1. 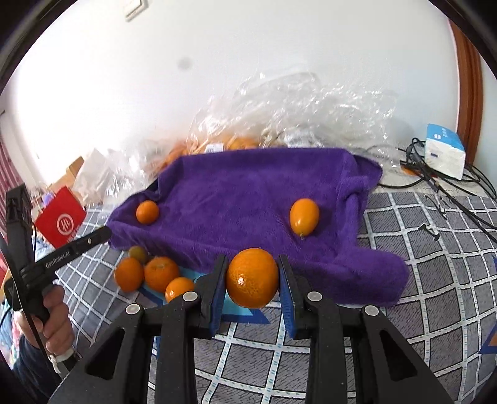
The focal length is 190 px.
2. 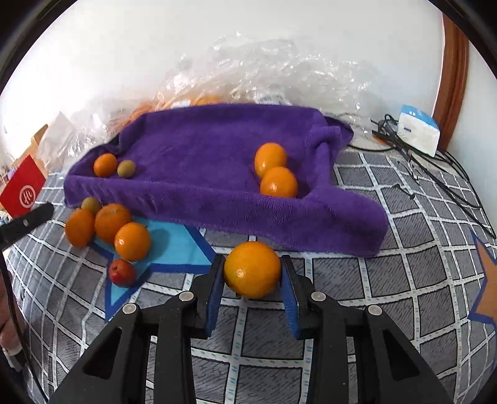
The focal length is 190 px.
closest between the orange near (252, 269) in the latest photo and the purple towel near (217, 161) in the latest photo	orange
